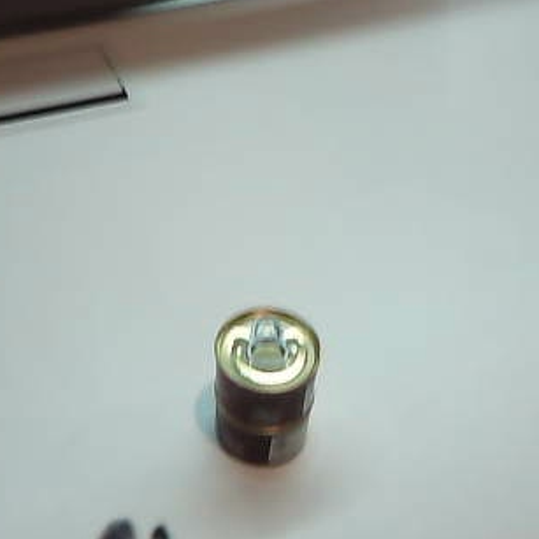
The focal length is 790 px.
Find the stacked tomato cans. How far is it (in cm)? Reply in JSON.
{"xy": [264, 387], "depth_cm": 39.0}
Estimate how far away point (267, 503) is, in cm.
42.2
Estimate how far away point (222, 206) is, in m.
0.595
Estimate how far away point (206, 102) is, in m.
0.693
